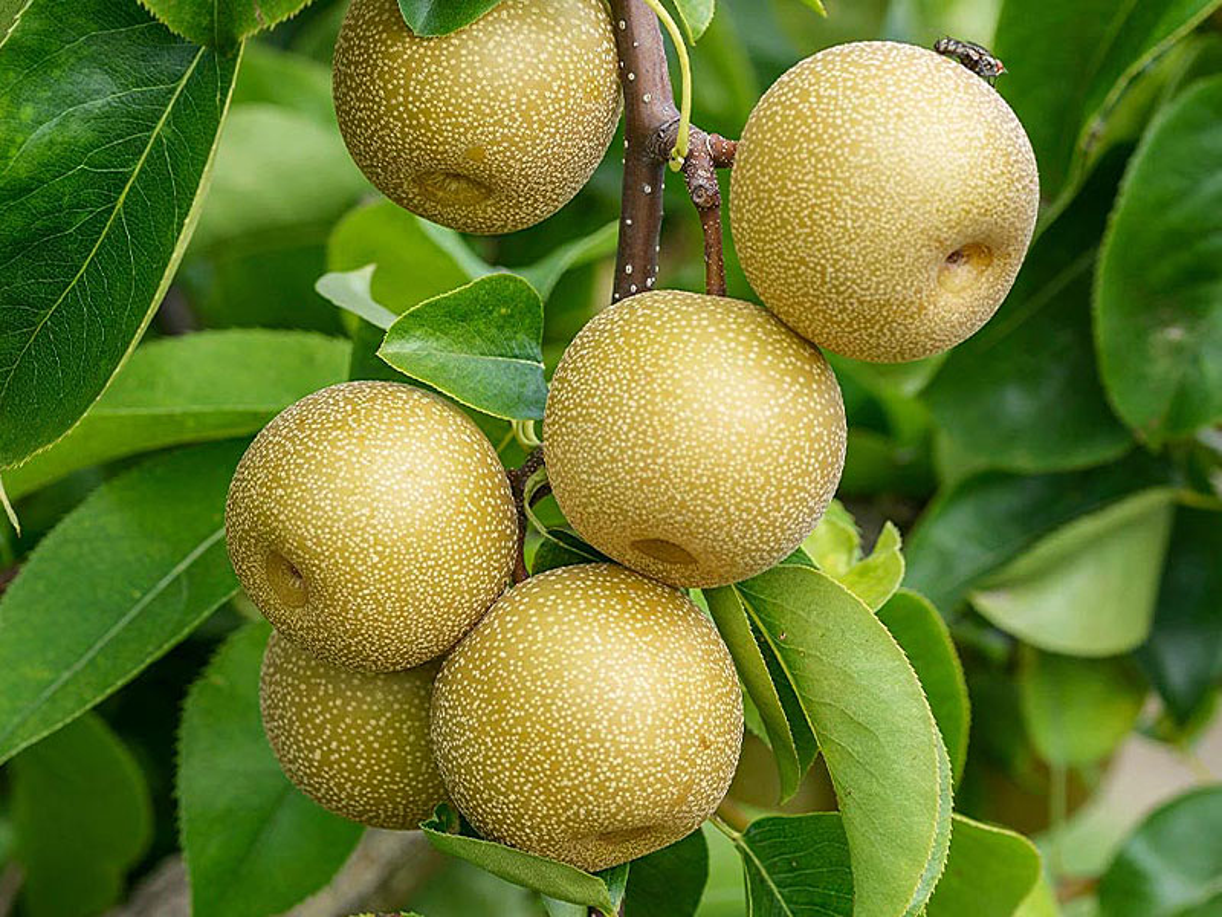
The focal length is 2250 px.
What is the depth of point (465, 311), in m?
0.591
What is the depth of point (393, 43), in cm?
57.6
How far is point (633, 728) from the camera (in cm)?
55.0
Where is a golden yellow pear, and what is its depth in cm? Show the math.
Position in the image: (883, 200)
Edge pixels: (865, 42), (901, 359)
Apparent span = √((901 − 865)² + (359 − 42)²) = 319 px
Real span ≈ 7.8 cm
Depth = focal length × real span / apparent span = 2250 × 7.8 / 319 = 55.0 cm
